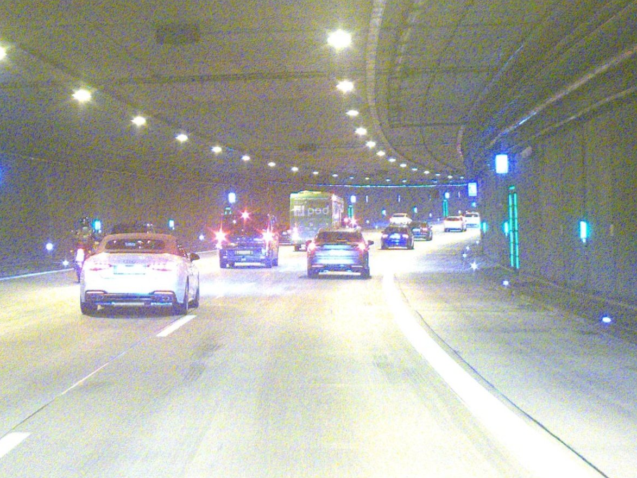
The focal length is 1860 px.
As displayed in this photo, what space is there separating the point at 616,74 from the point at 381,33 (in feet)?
19.9

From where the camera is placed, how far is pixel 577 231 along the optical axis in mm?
40719

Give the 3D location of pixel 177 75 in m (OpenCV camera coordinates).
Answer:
(-3.29, -3.78, 43.21)

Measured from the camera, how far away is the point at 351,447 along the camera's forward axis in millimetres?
12724

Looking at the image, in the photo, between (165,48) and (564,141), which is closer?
(165,48)

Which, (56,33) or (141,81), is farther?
(141,81)

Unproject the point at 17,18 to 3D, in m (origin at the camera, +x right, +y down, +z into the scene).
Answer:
(-5.09, -3.70, 31.43)

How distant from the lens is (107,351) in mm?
22020

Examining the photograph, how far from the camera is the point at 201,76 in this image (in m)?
45.3

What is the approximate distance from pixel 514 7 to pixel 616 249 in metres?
5.35

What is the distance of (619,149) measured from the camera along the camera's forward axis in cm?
3370

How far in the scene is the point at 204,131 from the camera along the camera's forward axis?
67757 mm

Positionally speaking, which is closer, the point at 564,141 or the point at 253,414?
the point at 253,414

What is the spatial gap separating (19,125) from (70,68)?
19.3 metres

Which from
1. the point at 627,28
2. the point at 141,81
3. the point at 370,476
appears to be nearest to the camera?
the point at 370,476

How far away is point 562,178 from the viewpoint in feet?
145

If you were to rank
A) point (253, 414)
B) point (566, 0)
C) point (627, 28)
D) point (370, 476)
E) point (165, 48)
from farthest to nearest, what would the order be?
point (165, 48)
point (566, 0)
point (627, 28)
point (253, 414)
point (370, 476)

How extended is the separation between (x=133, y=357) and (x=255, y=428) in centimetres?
735

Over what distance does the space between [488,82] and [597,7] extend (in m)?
17.1

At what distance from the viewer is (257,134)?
2944 inches

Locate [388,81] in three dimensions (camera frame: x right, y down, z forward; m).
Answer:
(1.72, -3.85, 45.71)

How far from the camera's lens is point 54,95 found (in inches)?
1937

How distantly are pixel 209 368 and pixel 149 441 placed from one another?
6559mm
